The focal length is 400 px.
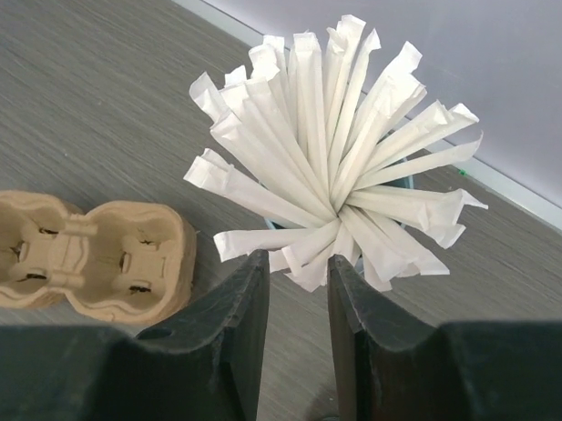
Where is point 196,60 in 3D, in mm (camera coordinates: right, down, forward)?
(-101, -181, 482)

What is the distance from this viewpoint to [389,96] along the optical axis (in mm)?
201

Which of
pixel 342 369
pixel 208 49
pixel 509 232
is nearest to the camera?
pixel 342 369

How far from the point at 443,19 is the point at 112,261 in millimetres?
358

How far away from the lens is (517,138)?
360mm

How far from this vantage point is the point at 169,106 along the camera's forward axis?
0.469 m

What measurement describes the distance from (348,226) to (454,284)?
0.242 m

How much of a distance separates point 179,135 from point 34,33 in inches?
9.75

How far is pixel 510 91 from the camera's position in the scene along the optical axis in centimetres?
31.8

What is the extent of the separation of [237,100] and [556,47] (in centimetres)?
22.6

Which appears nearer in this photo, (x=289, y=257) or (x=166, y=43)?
(x=289, y=257)

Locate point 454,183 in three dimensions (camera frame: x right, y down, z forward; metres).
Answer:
(0.185, -0.029, 0.409)

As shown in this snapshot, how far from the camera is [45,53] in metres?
0.506

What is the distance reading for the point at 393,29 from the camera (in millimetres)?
346

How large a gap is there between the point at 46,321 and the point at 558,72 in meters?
0.517

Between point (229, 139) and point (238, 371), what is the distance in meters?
0.144

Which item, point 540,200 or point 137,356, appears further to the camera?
point 540,200

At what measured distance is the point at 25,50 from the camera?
20.08 inches

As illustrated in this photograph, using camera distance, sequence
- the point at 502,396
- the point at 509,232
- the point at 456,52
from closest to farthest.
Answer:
the point at 502,396 < the point at 456,52 < the point at 509,232

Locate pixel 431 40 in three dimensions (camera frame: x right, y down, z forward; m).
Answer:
(0.128, -0.145, 0.328)

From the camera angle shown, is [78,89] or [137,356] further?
[78,89]

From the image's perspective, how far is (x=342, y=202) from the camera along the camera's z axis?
20.5 centimetres

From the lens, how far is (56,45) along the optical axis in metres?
0.507
